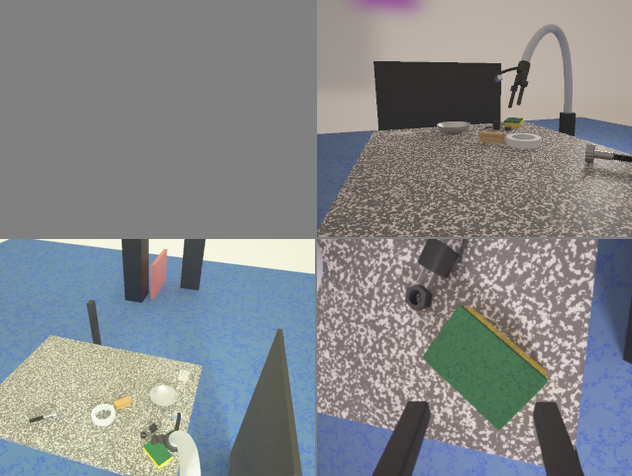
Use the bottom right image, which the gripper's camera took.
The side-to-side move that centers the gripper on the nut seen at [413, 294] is 0.085 metres left.
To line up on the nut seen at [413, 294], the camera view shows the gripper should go up.
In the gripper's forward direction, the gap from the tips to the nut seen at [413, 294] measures 0.134 metres.
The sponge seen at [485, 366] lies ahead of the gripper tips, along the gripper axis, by 0.061 metres.
